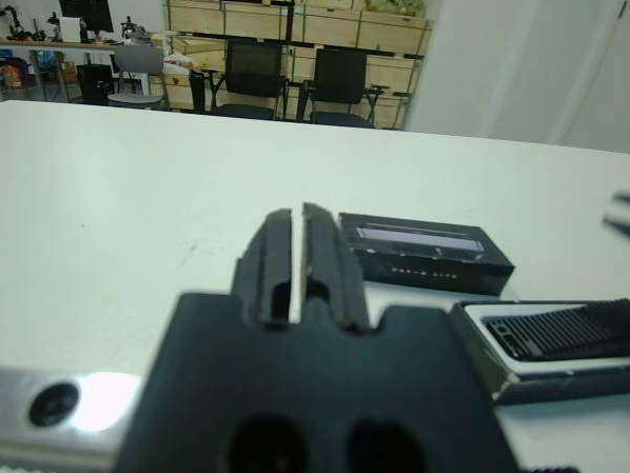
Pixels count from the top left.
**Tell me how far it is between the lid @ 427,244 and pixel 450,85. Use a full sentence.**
The distance from the lid @ 427,244 to pixel 450,85 is 2.901 m.

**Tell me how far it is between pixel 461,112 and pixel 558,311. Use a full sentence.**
The distance from pixel 461,112 to pixel 558,311 is 2.965 m.

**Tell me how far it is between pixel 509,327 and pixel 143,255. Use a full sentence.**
The distance from pixel 509,327 to pixel 143,255 is 0.224 m.

